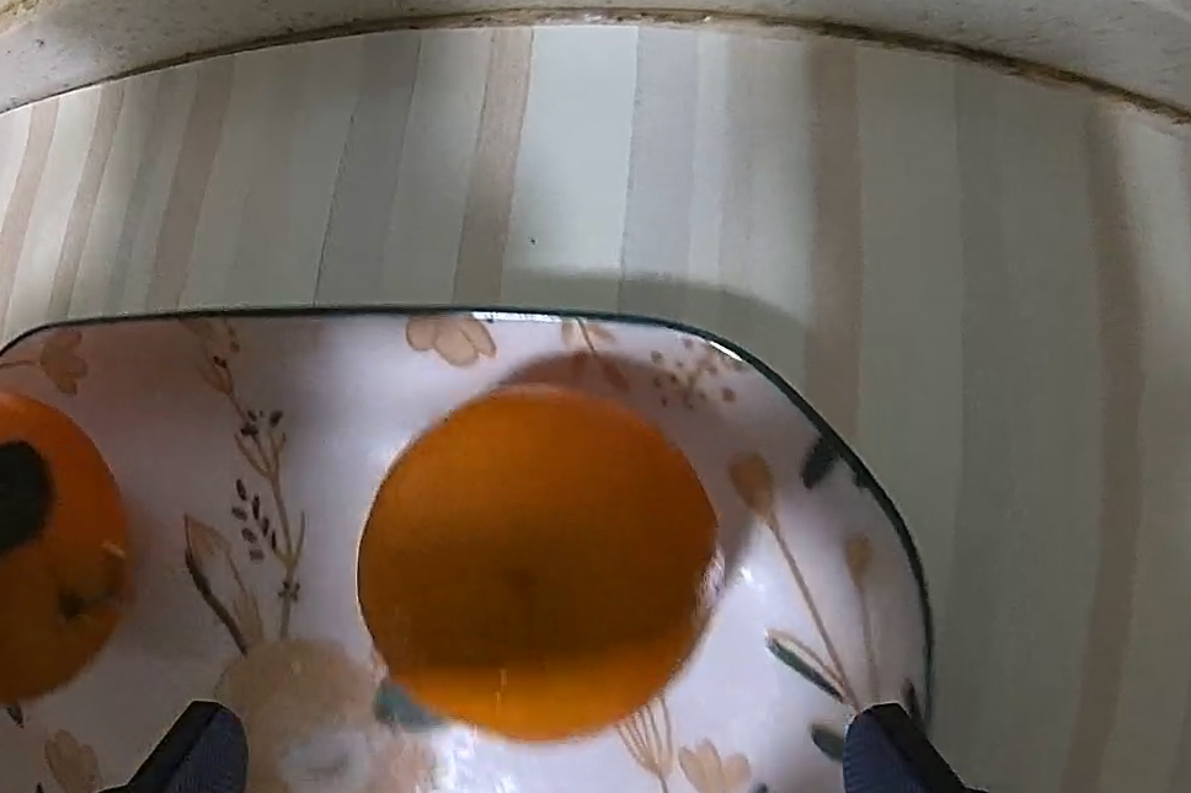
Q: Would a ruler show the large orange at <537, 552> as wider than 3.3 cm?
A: yes
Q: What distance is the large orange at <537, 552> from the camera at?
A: 11 cm
